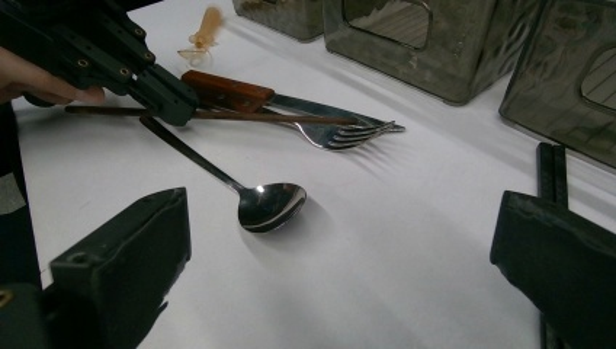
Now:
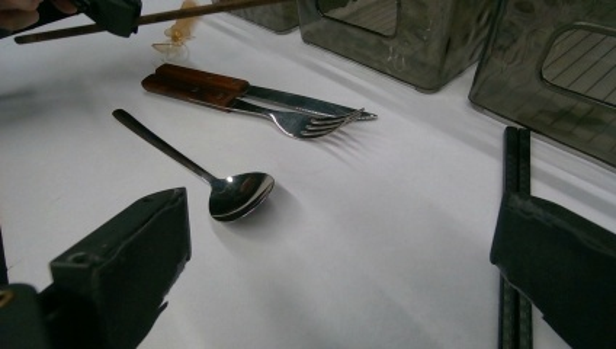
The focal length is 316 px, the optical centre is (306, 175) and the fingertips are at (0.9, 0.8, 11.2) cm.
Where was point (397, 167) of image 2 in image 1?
[427, 182]
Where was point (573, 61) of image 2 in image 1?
[607, 76]
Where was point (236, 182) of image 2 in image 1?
[265, 192]
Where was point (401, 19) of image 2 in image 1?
[432, 32]
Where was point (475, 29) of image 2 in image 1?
[506, 43]
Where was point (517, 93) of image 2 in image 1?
[551, 109]
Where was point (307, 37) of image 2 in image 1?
[331, 45]
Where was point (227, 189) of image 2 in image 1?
[256, 199]
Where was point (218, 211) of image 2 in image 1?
[249, 222]
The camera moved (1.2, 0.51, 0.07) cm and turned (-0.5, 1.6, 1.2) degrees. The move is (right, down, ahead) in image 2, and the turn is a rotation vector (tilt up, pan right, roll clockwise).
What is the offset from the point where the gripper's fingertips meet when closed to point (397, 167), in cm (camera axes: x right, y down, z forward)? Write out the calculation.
In image 1: (427, 182)
Lens distortion: small
Corrected for the turn = (427, 182) rotated by (0.5, -1.6, -1.2) degrees = (417, 177)
Shift in x = 417 - 397 = 20 px
Pixels from centre = 417 - 306 = 111 px
Depth = (focal length * move right - pixels from centre * move ahead) / shift = (316 * 1.2 - 111 * 0.07) / 20 = (379.2 - 7.77) / 20 = 371.43 / 20 = 18.6 cm
Right of the camera = (x - centre x) * depth / focal length = (397 - 306) * 18.6 / 316 = 5.4 cm
Down from the camera = (y - centre y) * depth / focal length = (167 - 175) * 18.6 / 316 = -0.5 cm
Offset = (right, down, depth) - fingertips = (5.4, -0.5, 18.6) - (0.9, 0.8, 11.2) = (4.5, -1.3, 7.4) cm
Would closing now pinch that exact spot? no
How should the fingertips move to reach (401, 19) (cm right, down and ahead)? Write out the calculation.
In image 1: (432, 32)
Lens distortion: small
Corrected for the turn = (432, 32) rotated by (0.5, -1.6, -1.2) degrees = (419, 28)
Shift in x = 419 - 401 = 18 px
Pixels from centre = 419 - 306 = 113 px
Depth = (focal length * move right - pixels from centre * move ahead) / shift = (316 * 1.2 - 113 * 0.07) / 18 = (379.2 - 7.91) / 18 = 371.29 / 18 = 20.6 cm
Right of the camera = (x - centre x) * depth / focal length = (401 - 306) * 20.6 / 316 = 6.2 cm
Down from the camera = (y - centre y) * depth / focal length = (19 - 175) * 20.6 / 316 = -10.2 cm
Offset = (right, down, depth) - fingertips = (6.2, -10.2, 20.6) - (0.9, 0.8, 11.2) = (5.3, -11.0, 9.4) cm
Would closing now pinch that exact spot? no
